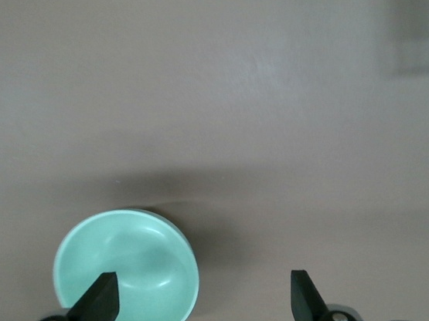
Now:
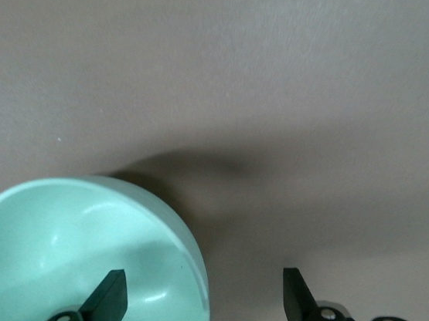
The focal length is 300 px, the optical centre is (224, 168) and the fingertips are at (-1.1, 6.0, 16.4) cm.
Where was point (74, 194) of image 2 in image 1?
[127, 218]
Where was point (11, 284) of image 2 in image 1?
[81, 270]
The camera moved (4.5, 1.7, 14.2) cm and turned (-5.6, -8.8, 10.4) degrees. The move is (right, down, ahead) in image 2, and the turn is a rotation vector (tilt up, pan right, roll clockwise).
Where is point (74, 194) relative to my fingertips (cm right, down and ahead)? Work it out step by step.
Same point in image 1: (127, 218)
Lens distortion: small
With the camera's turn undone = (127, 218) rotated by (5.6, 8.8, -10.4) degrees = (184, 199)
Parallax in x = 184 − 74 = 110 px
Pixels from centre = 184 − 224 = -40 px
Depth = (focal length × move right − pixels from centre × move ahead) ÷ parallax = (300 × 4.5 − (-40) × 14.2) ÷ 110 = (1350 − (-568)) ÷ 110 = 1918 ÷ 110 = 17.4 cm
Right of the camera = (x − centre x) × depth ÷ focal length = (74 − 224) × 17.4 ÷ 300 = -8.7 cm
Down from the camera = (y − centre y) × depth ÷ focal length = (194 − 168) × 17.4 ÷ 300 = 1.5 cm
From the fingertips = (right, down, depth) − fingertips = (-8.7, 1.5, 17.4) − (-1.1, 6.0, 16.4) = (-7.6, -4.5, 1.0) cm
Between the fingers? no
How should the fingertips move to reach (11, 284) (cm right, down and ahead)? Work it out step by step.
Same point in image 1: (81, 270)
Lens distortion: small
With the camera's turn undone = (81, 270) rotated by (5.6, 8.8, -10.4) degrees = (153, 252)
Parallax in x = 153 − 11 = 142 px
Pixels from centre = 153 − 224 = -71 px
Depth = (focal length × move right − pixels from centre × move ahead) ÷ parallax = (300 × 4.5 − (-71) × 14.2) ÷ 142 = (1350 − (-1008.2)) ÷ 142 = 2358.2 ÷ 142 = 16.6 cm
Right of the camera ≈ -12.0 cm
Down from the camera ≈ 6.5 cm
From the fingertips = (right, down, depth) − fingertips = (-12.0, 6.5, 16.6) − (-1.1, 6.0, 16.4) = (-10.9, 0.5, 0.2) cm
Between the fingers? no
